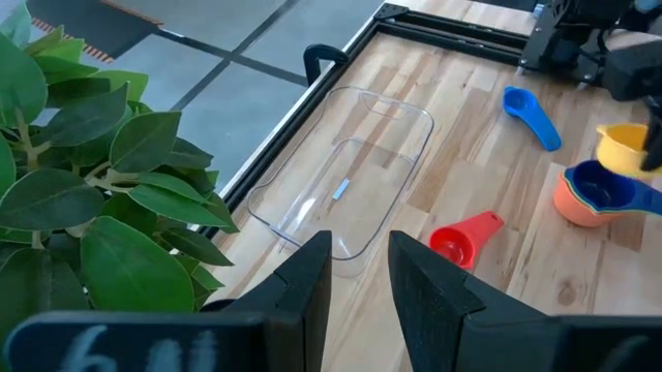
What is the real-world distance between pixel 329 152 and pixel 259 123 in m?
1.347

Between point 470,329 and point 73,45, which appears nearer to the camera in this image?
point 470,329

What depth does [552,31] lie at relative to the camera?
628 millimetres

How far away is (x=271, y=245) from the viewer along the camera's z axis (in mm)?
506

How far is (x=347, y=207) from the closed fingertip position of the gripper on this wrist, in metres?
0.418

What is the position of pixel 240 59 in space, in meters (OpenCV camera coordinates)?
(-0.603, -0.844, 2.171)

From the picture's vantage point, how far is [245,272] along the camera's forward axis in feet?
1.602

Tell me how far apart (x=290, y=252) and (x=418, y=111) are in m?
0.348

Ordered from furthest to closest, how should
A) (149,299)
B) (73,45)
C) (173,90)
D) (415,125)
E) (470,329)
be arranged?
(173,90), (415,125), (73,45), (149,299), (470,329)

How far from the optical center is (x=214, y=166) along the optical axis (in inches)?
67.58

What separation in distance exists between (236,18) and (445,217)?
98.55 inches

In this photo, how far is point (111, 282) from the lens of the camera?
0.328 feet

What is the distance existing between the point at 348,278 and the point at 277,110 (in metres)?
1.556

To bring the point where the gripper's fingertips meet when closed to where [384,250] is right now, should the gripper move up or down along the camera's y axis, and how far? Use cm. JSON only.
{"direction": "down", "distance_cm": 7.0}

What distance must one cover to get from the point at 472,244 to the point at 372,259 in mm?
136

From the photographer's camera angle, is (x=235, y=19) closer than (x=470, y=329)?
No

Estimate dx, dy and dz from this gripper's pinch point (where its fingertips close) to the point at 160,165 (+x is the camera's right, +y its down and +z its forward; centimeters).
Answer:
(-8.4, -2.9, 3.4)

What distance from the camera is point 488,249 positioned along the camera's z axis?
18.44 inches

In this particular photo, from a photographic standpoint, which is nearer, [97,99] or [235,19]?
[97,99]

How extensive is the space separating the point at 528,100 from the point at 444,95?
0.141 meters

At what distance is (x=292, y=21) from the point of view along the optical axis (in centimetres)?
234.4

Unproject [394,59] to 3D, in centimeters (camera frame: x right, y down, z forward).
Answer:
(12.9, -27.3, 70.3)

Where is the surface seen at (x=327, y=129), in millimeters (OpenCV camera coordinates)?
(-11, -109, 618)

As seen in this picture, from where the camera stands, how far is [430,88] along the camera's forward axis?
2.120ft

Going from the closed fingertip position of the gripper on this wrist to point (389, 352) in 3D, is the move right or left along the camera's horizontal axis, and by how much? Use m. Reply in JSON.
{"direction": "right", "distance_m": 0.060}

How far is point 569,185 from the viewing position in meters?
0.440

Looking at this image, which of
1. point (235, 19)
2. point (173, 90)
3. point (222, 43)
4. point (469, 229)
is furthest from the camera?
point (235, 19)
